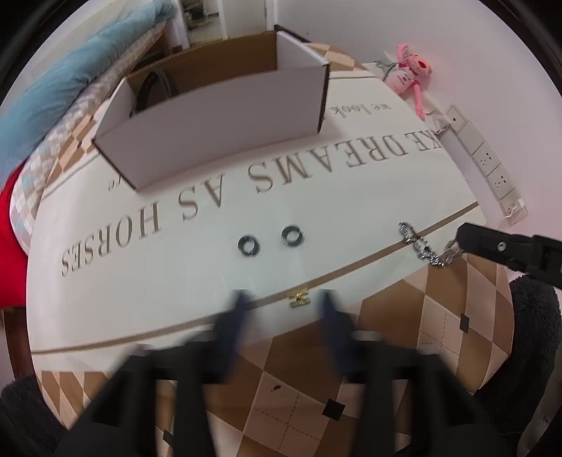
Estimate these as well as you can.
Input: From this vantage point, how far off is the spot at pixel column 453, row 178?
Output: Around 166 mm
Input: Looking at this photo, is the spot at pixel column 212, row 138 or the spot at pixel column 308, row 311 farther from where the picture was taken?
Output: The spot at pixel column 212, row 138
Input: How far away does the spot at pixel column 199, row 309 sit from the point where this was shot?
Output: Around 126 mm
Input: Camera-wise, the spot at pixel column 330, row 413 or the spot at pixel column 465, row 283, which is closer?
Output: The spot at pixel column 330, row 413
